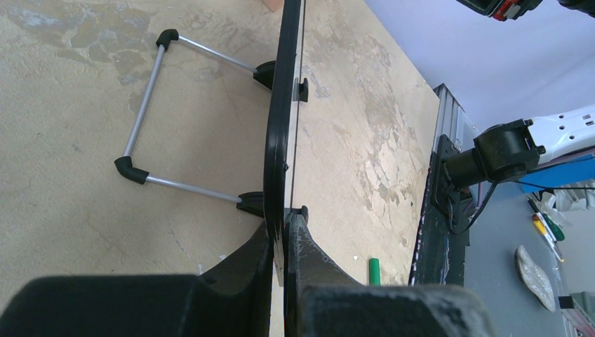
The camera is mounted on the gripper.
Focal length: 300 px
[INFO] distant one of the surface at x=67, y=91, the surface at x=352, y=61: the surface at x=352, y=61
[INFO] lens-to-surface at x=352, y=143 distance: 43 cm
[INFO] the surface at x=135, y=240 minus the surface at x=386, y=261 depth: -17 cm
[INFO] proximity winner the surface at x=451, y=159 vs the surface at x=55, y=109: the surface at x=55, y=109
